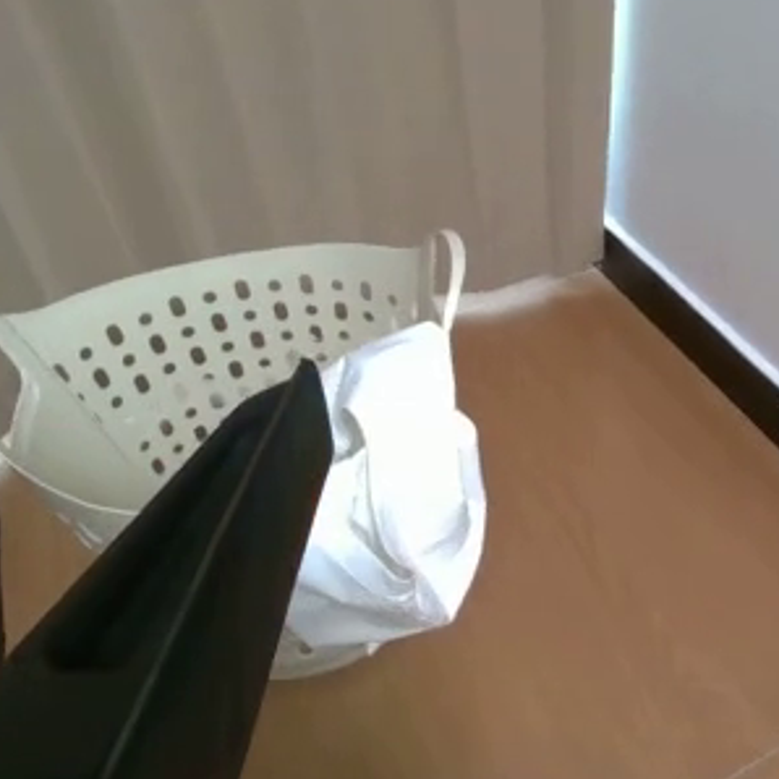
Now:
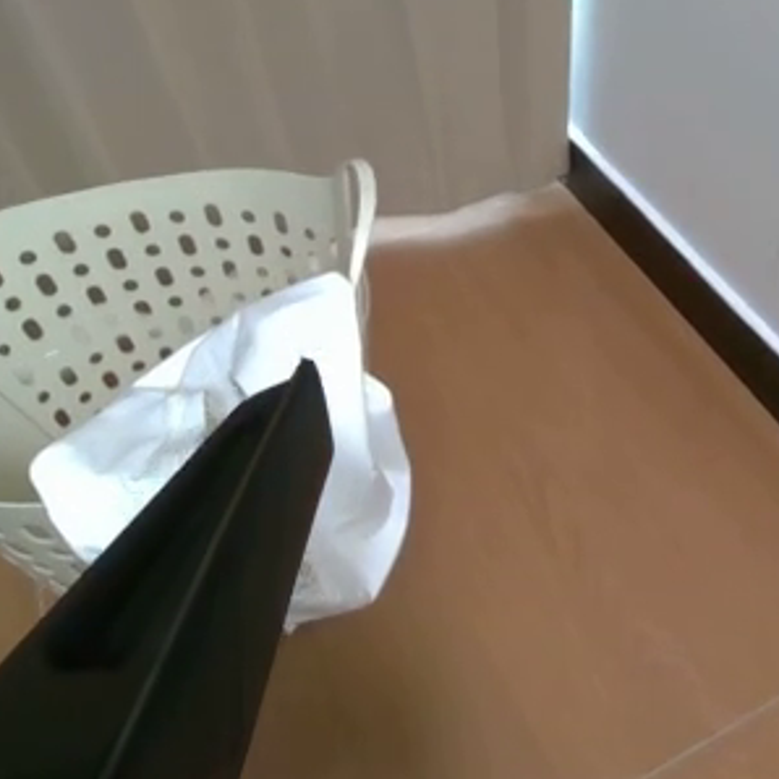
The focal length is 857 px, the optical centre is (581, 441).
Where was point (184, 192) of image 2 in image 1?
[282, 263]
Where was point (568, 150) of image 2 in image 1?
[604, 238]
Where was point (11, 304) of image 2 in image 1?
[127, 360]
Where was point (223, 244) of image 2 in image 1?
[312, 310]
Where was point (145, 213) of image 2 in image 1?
[247, 281]
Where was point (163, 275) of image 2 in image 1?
[256, 338]
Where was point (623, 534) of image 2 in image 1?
[667, 575]
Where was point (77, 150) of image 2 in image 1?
[180, 232]
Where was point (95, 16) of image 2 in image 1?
[208, 118]
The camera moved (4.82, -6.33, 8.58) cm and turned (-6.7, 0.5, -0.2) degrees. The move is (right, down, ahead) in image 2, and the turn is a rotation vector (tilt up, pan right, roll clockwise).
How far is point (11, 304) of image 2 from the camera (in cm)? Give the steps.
Match in image 1: (127, 360)
Lens distortion: too large to triangulate
Depth by eye ~ 80.4 cm
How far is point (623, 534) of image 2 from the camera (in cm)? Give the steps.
Match in image 1: (667, 575)
Lens distortion: small
Corrected for the turn = (667, 575) rotated by (6.7, -0.5, 0.2) degrees = (658, 474)
Parallax in y = 474 - 534 = -60 px
Pixels from centre = 474 - 441 = 33 px
Depth = (focal length * move down - pixels from centre * move ahead) / parallax = (857 * (-6.33) - 33 * 8.58) / (-60) = (-5424.81 - 283.14) / (-60) = -5707.95 / (-60) = 95.1 cm
